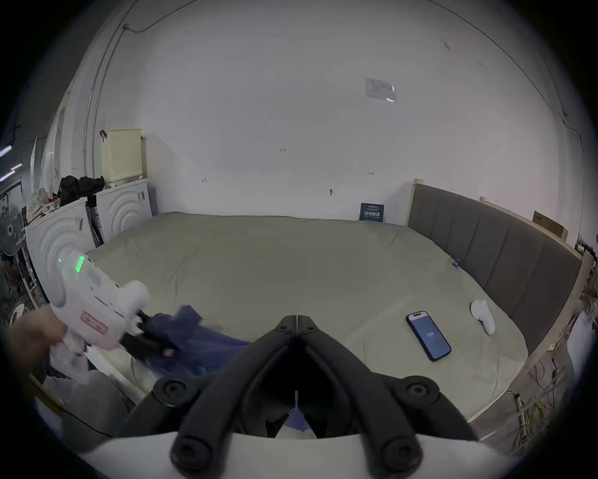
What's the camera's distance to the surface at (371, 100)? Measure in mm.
895
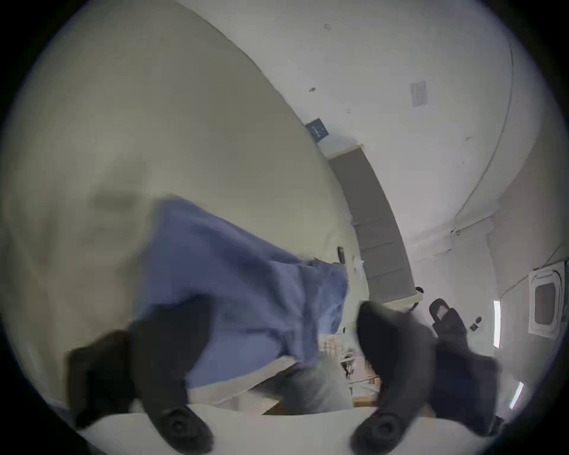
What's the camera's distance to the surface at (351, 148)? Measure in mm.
1232
